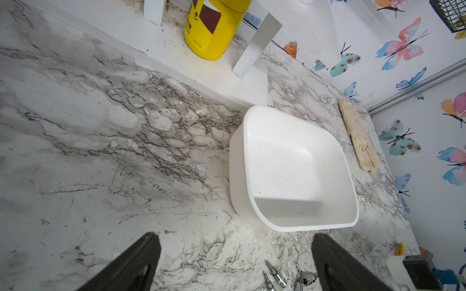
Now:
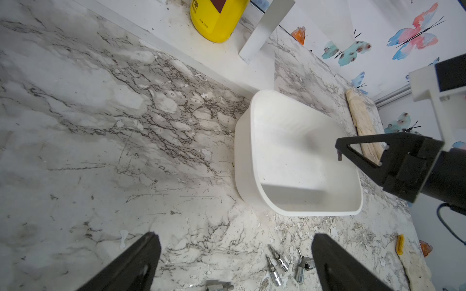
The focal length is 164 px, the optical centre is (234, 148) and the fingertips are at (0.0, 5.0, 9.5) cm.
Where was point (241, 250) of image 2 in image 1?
[238, 268]
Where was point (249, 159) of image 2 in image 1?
[243, 175]
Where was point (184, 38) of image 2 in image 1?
[178, 57]
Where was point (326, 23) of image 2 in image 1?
[313, 42]
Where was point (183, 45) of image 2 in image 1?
[177, 64]
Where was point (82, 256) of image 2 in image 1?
[73, 282]
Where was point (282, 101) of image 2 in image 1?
[275, 115]
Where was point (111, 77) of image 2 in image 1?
[105, 98]
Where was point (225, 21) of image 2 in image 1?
[217, 41]
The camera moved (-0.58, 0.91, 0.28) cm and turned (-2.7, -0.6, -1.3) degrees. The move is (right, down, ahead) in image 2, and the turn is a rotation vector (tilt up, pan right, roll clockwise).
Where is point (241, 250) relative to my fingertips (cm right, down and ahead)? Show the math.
Same point in image 1: (238, 268)
Lens distortion: small
Corrected for the turn = (238, 268) rotated by (2.7, 0.6, 1.3) degrees = (237, 257)
Disparity in y = 257 − 250 = 7 px, too small to triangulate
Depth ≈ 21.4 cm
Right of the camera ≈ 0.9 cm
Down from the camera ≈ 12.6 cm
Offset = (right, down, depth) − fingertips = (0.9, 12.6, 21.4) − (0.0, 5.0, 9.5) = (0.9, 7.6, 11.9) cm
If I closed now, would that point be between the fingertips? no
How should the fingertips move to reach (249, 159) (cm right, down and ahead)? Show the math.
Same point in image 1: (243, 175)
Lens distortion: small
Corrected for the turn = (243, 175) rotated by (2.7, 0.6, 1.3) degrees = (244, 167)
Disparity in y = 167 − 159 = 8 px, too small to triangulate
Depth ≈ 18.7 cm
Right of the camera = (x − centre x) × depth / focal length = (249 − 234) × 18.7 / 164 = 1.7 cm
Down from the camera = (y − centre y) × depth / focal length = (159 − 148) × 18.7 / 164 = 1.3 cm
Offset = (right, down, depth) − fingertips = (1.7, 1.3, 18.7) − (0.0, 5.0, 9.5) = (1.7, -3.7, 9.2) cm
If I closed now, would that point be between the fingertips? no
